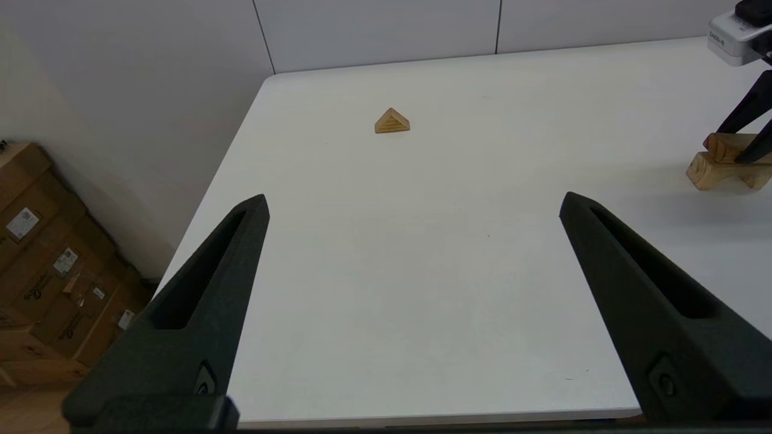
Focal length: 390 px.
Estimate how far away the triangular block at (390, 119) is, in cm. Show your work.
Physical size: about 3.9 cm
Edges: (377, 121), (405, 118)
Size in the image = sqrt((405 - 377)^2 + (121 - 118)^2) = 28 px
Depth = focal length * physical size / size in the image = 390 * 3.9 / 28 = 54.3 cm
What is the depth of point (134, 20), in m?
0.639
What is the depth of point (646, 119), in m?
0.502
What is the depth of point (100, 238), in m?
1.085
